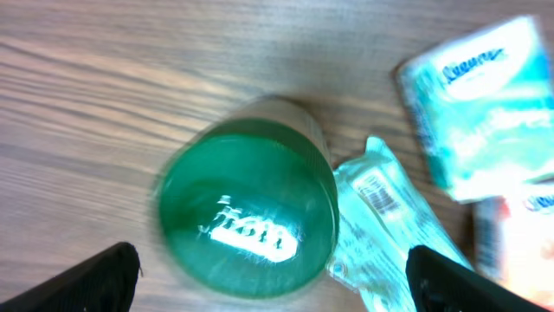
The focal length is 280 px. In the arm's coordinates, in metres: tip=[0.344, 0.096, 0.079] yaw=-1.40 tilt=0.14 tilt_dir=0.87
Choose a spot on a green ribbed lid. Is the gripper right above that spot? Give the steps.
Green ribbed lid: at (248, 211)
Going straight down, the gripper lands at: (274, 253)
Offset right in the image ≈ -0.008 m
Offset up in the image ≈ 0.016 m
Image right, in the arm's axes = (cos(yaw), sin(yaw)) = (cos(-1.40), sin(-1.40)) = (0.170, -0.985)
Image up, in the arm's axes = (-sin(yaw), cos(yaw)) = (0.985, 0.170)
Move = offset right * image right + offset up * image up = -0.008 * (0.170, -0.985) + 0.016 * (0.985, 0.170) = (0.014, 0.011) m
Goal = tip + move = (0.344, 0.096) + (0.014, 0.011) = (0.358, 0.107) m
Distance to move = sqrt(0.014^2 + 0.011^2) = 0.018 m
Lined up (within 0.02 m)? 0.018 < 0.02, so yes
